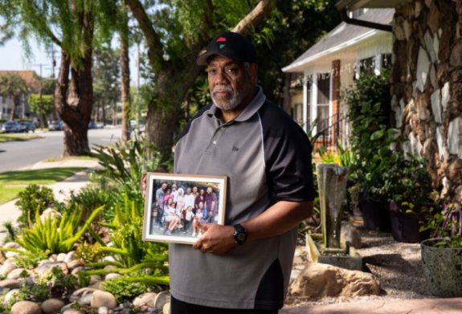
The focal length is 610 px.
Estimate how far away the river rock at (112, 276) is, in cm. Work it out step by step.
Endpoints: (104, 277), (121, 275)
True size ≈ 14.3 cm
Size in the image = sqrt((121 - 104)^2 + (277 - 275)^2) = 17 px
Distance = focal length * true size / size in the image = 610 * 14.3 / 17 = 513.1 cm
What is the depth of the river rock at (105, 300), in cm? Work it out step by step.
Endpoints: (90, 299), (116, 299)
True size ≈ 19.5 cm
Size in the image = 116 - 90 = 26 px
Distance = focal length * true size / size in the image = 610 * 19.5 / 26 = 457.5 cm
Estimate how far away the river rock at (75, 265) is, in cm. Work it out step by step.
Endpoints: (67, 267), (82, 260)
True size ≈ 15.4 cm
Size in the image = sqrt((82 - 67)^2 + (267 - 260)^2) = 17 px
Distance = focal length * true size / size in the image = 610 * 15.4 / 17 = 552.6 cm
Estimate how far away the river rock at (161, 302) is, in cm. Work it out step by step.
Endpoints: (161, 291), (161, 310)
True size ≈ 14.5 cm
Size in the image = 310 - 291 = 19 px
Distance = focal length * true size / size in the image = 610 * 14.5 / 19 = 465.5 cm
